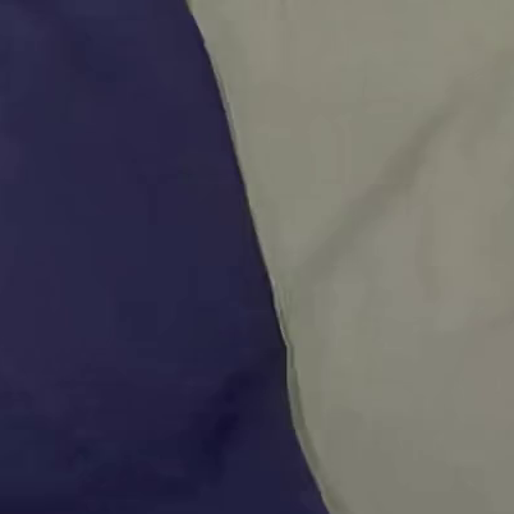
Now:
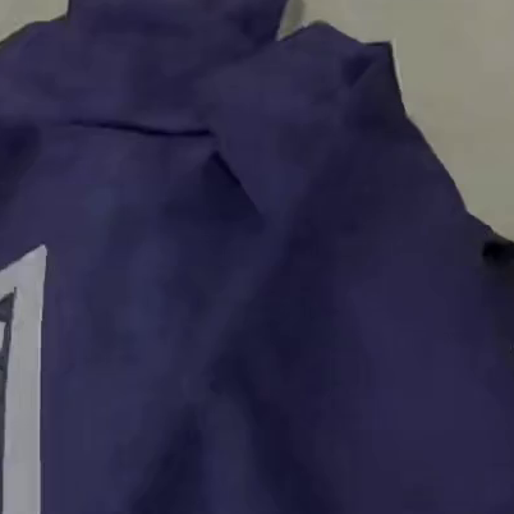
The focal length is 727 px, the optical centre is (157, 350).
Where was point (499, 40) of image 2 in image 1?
out of view
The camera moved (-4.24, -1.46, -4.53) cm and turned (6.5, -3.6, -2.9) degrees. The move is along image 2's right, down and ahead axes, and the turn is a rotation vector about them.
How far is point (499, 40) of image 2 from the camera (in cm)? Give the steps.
Same point in image 1: out of view, so can't triangulate
Depth ≈ 41.7 cm
